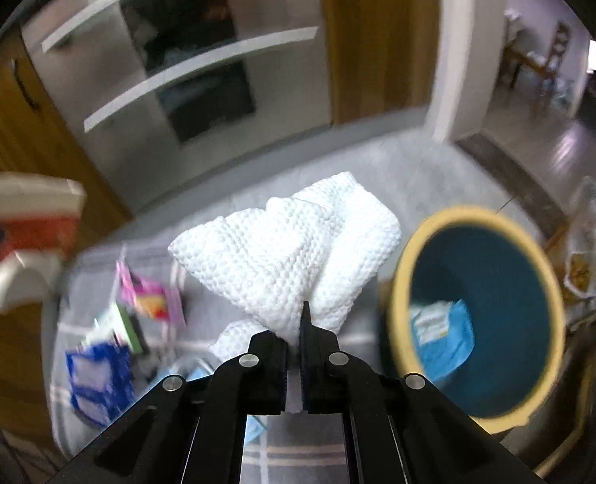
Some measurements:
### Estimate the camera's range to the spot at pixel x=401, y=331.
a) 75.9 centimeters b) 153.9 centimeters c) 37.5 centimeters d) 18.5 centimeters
d)

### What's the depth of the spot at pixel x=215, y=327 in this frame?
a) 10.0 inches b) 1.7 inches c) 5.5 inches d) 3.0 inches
a)

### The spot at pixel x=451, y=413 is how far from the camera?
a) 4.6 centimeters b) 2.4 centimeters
a)

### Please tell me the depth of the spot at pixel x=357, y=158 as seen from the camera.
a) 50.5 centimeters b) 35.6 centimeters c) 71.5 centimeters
c)

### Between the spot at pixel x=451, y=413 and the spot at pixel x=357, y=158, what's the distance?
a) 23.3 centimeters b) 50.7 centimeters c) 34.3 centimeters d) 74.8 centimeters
d)

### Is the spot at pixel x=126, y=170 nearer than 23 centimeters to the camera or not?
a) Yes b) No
b)

